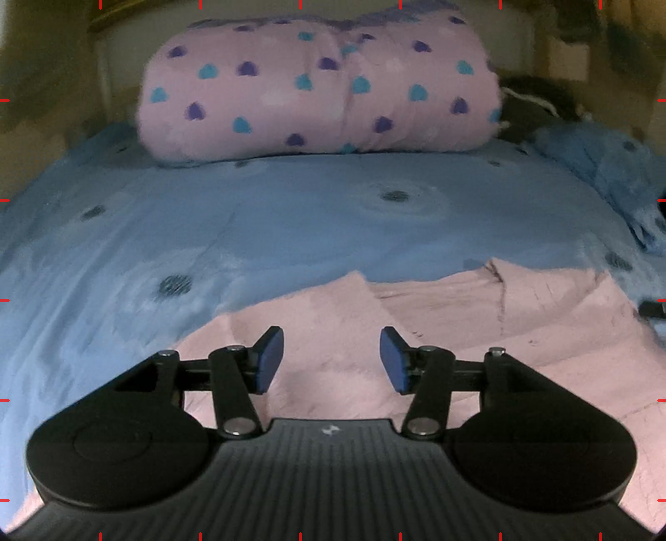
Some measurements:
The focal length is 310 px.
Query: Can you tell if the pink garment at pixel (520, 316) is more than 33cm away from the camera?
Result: No
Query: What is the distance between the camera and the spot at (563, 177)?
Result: ~59.5cm
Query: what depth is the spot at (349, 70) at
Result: ~55.8cm
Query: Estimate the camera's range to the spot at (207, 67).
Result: ~52.9cm
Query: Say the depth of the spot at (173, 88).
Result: ~53.2cm
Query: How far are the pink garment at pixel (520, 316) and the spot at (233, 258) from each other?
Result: ~31.8cm
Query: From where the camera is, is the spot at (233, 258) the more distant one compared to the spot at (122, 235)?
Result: No
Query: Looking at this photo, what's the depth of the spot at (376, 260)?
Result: ~34.9cm
